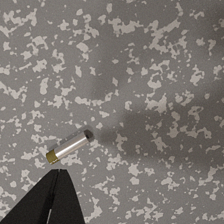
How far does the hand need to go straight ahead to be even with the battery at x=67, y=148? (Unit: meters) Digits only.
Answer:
0.065
